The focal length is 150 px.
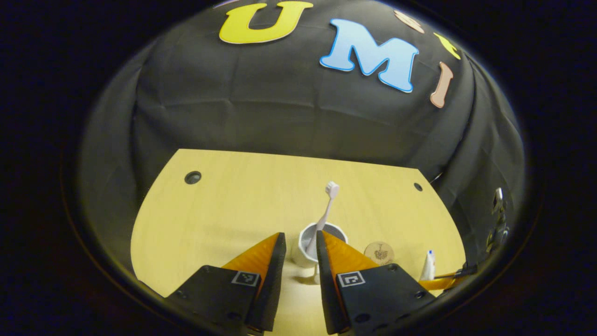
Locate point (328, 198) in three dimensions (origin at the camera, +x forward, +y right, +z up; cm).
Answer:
(43.5, 9.0, -9.4)

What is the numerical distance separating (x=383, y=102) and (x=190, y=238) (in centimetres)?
80.4

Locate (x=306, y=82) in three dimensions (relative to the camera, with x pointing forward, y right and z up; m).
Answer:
(0.426, 0.027, 0.343)

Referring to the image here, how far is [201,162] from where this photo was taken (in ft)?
1.514

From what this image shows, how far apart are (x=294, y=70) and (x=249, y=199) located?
48.2 centimetres

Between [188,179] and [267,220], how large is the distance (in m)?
0.299

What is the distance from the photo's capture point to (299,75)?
406 mm

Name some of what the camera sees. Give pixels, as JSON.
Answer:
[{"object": "toothbrush", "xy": [332, 191]}]

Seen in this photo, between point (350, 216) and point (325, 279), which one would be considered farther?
point (350, 216)

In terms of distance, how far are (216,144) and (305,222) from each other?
0.472 m

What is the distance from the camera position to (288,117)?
0.506 metres

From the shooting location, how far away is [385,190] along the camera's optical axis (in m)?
0.501

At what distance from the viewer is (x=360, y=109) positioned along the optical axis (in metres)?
0.495

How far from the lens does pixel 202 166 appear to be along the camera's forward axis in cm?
44.6

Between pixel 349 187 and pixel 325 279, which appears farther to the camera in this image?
pixel 349 187

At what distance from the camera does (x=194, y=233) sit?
256 millimetres

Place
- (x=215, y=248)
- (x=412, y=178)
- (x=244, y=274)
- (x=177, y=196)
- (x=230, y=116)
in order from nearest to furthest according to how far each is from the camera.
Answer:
(x=244, y=274) < (x=215, y=248) < (x=177, y=196) < (x=230, y=116) < (x=412, y=178)

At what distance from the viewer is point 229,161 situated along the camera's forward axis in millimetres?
492
